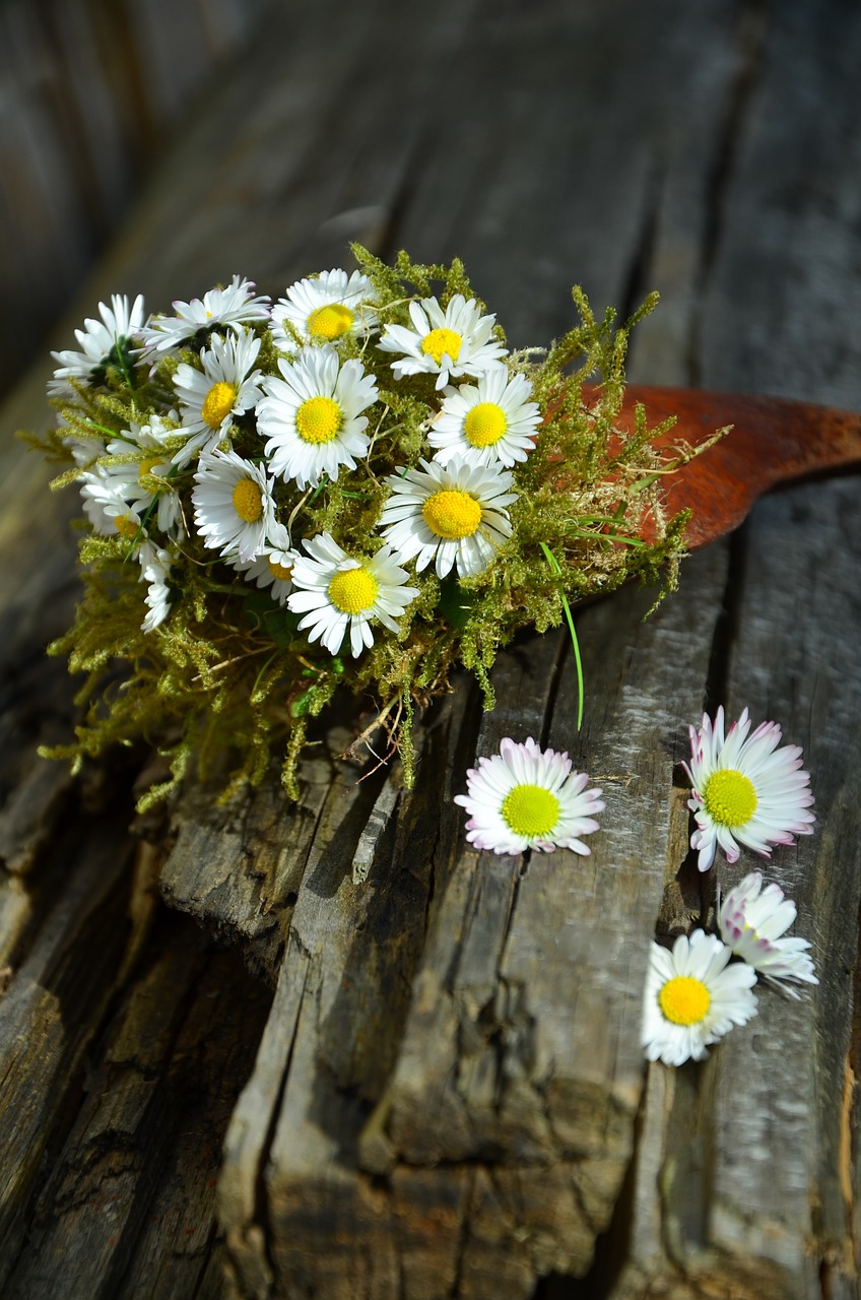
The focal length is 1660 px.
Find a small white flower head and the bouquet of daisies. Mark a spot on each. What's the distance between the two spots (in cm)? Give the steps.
Small white flower head: pixel (745, 789), depth ≈ 25.0 cm
Bouquet of daisies: pixel (332, 504), depth ≈ 24.4 cm
Difference in the image plane ≈ 7.5 cm
Depth difference = 25.0 - 24.4 = 0.6 cm
Total distance = √(difference in the image plane² + depth difference²) = √(7.5² + 0.6²) = 7.5 cm
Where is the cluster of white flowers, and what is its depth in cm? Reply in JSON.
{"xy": [301, 445], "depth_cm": 23.9}
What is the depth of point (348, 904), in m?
0.247
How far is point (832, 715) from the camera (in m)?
0.276
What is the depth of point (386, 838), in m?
0.254
